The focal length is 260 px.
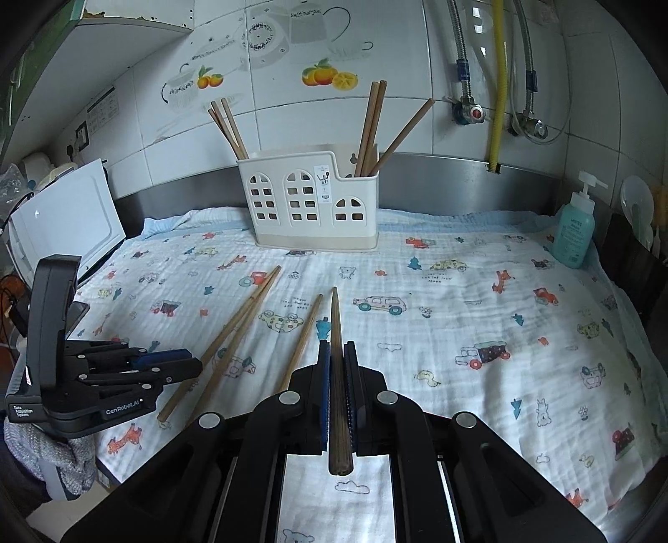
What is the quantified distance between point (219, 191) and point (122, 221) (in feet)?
1.311

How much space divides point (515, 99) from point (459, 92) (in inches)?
4.51

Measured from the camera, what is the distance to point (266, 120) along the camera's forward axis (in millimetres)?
411

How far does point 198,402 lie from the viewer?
18.5 cm

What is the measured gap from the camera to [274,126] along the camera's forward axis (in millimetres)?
418

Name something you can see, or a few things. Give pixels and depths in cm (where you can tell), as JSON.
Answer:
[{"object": "cream holder", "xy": [313, 200], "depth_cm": 32.4}, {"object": "dark chopstick", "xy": [335, 317]}, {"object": "teal soap bottle", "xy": [574, 234]}, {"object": "white appliance", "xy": [67, 220]}]

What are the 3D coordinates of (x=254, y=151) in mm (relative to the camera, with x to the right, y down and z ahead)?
(-160, -267, 451)

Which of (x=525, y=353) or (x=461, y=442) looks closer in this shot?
(x=461, y=442)

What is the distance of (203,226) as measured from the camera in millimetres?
493

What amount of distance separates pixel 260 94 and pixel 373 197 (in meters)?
0.320

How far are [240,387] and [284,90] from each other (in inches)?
18.86

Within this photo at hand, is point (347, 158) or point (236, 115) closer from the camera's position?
point (347, 158)

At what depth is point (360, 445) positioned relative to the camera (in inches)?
2.54

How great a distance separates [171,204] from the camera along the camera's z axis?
0.515 meters

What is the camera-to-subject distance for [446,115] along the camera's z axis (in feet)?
1.181

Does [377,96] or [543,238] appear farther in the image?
[543,238]

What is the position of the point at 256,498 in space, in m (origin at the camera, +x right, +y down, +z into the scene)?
(-0.016, 0.046, 0.039)

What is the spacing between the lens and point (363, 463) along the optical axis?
143 mm
